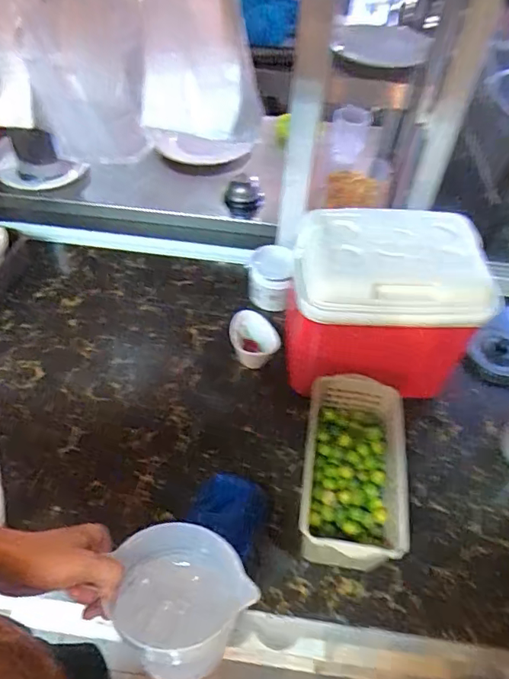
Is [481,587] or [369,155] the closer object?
[481,587]

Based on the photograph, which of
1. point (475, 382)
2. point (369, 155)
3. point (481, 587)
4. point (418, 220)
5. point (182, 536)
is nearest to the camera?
point (182, 536)

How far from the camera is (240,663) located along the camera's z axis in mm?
1261

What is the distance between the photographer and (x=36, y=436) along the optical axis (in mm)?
844

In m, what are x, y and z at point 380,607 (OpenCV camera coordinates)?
(0.172, 0.366, 0.690)

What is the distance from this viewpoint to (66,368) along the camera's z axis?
934mm

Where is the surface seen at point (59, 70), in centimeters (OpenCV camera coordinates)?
(-29.4, -40.4, 75.9)

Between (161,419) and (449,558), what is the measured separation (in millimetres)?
504

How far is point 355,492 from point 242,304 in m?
0.47

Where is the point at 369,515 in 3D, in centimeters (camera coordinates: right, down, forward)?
(16.1, 24.5, 70.5)

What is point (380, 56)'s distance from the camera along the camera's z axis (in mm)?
943

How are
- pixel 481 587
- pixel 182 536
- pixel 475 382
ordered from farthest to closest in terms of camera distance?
pixel 475 382 > pixel 481 587 > pixel 182 536

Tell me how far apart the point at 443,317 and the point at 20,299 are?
2.587ft

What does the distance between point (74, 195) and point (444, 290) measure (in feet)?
2.83

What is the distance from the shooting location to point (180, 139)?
123.8 cm

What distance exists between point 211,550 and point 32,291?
729 mm

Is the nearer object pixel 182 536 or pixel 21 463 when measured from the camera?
pixel 182 536

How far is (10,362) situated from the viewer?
3.053ft

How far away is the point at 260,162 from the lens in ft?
3.98

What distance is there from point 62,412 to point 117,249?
0.43 meters

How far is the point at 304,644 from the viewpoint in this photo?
107.4cm

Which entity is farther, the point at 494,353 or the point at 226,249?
the point at 226,249

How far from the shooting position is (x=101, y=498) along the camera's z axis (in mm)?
774
